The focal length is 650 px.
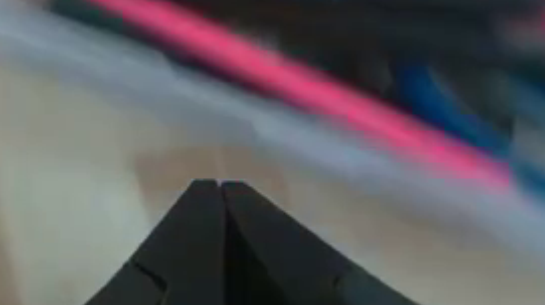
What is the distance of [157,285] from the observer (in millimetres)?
69

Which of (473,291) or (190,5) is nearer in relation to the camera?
(190,5)

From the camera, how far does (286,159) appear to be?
0.185 meters

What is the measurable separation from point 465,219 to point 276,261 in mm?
133

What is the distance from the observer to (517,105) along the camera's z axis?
19.5 cm

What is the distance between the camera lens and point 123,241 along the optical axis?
0.161m

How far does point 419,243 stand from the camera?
195 mm

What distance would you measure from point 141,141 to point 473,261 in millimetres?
100

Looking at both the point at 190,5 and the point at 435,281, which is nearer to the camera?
the point at 190,5

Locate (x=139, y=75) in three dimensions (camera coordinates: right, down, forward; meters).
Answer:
(-0.036, -0.021, 0.173)

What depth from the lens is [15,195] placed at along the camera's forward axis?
15.3 cm

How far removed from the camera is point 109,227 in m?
0.160

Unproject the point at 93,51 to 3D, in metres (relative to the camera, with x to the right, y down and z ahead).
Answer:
(-0.048, -0.027, 0.168)

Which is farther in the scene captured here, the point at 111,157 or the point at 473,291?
the point at 473,291

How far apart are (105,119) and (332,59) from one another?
0.064m

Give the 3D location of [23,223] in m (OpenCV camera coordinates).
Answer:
(-0.060, 0.017, 0.152)

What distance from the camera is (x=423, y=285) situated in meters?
0.191

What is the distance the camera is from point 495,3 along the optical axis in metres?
0.186

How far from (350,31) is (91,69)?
7.0cm

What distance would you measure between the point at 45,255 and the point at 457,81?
0.392 ft
